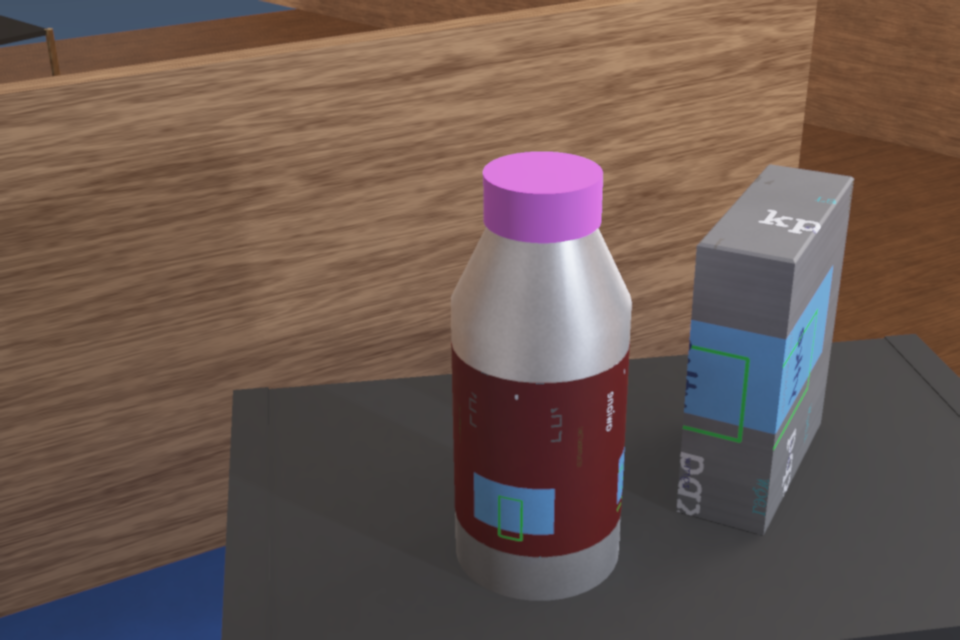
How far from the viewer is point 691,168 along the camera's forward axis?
2.949 ft

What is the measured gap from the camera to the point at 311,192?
0.755 meters

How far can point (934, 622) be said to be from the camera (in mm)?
336

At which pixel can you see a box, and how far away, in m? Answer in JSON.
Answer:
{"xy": [761, 344], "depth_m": 0.344}

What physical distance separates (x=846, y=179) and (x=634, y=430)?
10.8 cm

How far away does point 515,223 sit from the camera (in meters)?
0.306

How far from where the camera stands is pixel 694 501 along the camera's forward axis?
376mm

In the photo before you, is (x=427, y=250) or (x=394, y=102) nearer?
(x=394, y=102)

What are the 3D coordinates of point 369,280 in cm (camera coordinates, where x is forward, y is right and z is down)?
(80.1, -7.1, -2.5)

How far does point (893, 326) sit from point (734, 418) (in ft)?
7.318

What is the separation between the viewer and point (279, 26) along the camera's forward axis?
4.654 metres

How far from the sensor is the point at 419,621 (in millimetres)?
338

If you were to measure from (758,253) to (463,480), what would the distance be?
0.101m

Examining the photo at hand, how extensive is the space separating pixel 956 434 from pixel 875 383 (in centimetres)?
3.9

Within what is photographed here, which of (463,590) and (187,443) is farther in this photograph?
(187,443)

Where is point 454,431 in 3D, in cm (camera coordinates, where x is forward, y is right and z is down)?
(34.3, -0.7, 3.1)

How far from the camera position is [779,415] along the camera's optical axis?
0.353 metres

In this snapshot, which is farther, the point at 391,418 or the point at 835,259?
the point at 391,418
